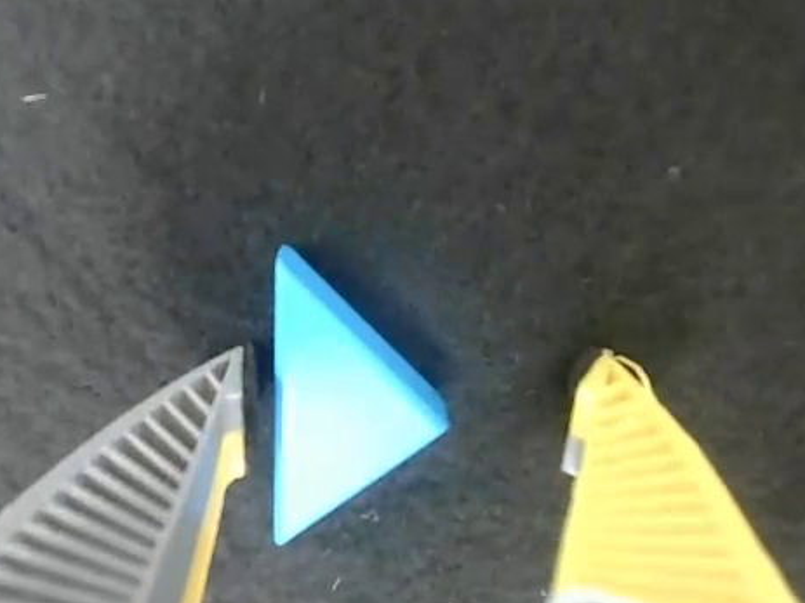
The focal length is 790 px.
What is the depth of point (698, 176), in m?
0.102
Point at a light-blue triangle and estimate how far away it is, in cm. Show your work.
Position in the image: (336, 402)
Edges: (273, 395), (440, 395)
Span in the image = 440 - 273 = 167 px
Real span ≈ 2.4 cm
Depth = focal length * real span / span in the image = 790 * 2.4 / 167 = 11.4 cm
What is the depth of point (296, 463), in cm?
11.3
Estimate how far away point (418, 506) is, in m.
0.124
